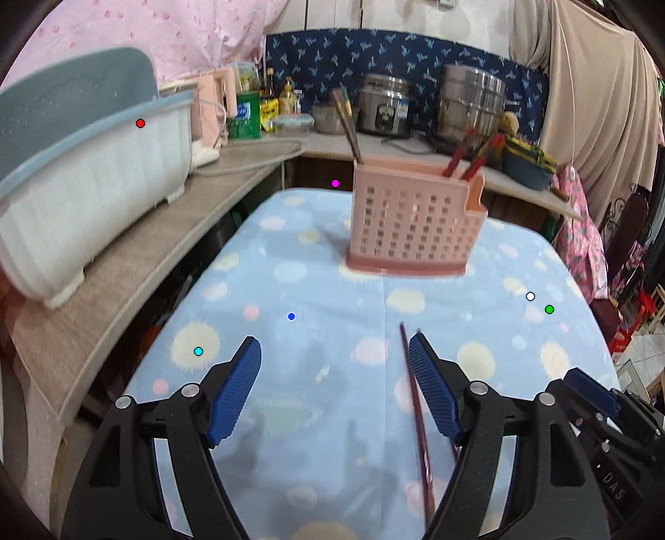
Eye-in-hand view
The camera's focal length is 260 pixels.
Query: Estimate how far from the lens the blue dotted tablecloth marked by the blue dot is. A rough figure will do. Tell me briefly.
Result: The depth is 288 mm.
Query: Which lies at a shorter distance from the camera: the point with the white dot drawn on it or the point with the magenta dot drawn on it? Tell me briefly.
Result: Pretty sure it's the point with the white dot drawn on it.
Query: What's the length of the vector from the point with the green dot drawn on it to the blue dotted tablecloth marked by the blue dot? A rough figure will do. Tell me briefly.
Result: My estimate is 393 mm.
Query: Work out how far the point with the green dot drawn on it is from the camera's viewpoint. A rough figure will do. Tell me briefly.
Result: The depth is 296 mm.
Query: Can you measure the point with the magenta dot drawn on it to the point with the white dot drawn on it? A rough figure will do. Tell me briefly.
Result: 704 mm or so.
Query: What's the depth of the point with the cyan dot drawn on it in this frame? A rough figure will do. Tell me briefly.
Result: It's about 241 mm away.
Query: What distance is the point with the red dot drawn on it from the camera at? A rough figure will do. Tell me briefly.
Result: Roughly 221 mm.
